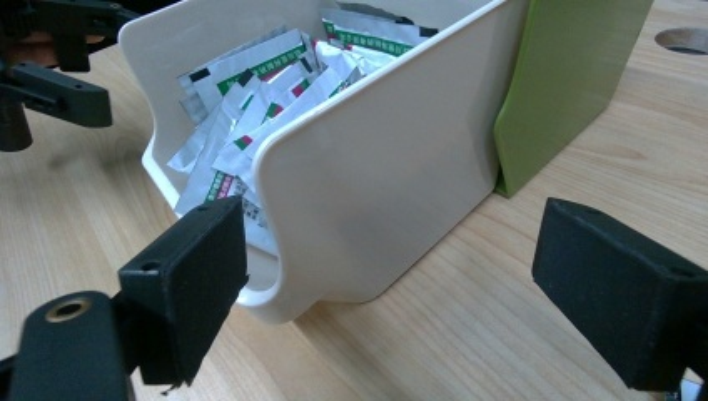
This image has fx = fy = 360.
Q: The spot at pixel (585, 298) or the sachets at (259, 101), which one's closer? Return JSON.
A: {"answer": "spot at pixel (585, 298)"}
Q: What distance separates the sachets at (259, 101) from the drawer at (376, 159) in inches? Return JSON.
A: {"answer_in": 3.9}
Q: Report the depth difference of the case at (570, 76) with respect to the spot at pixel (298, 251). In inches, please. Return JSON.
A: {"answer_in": 2.4}
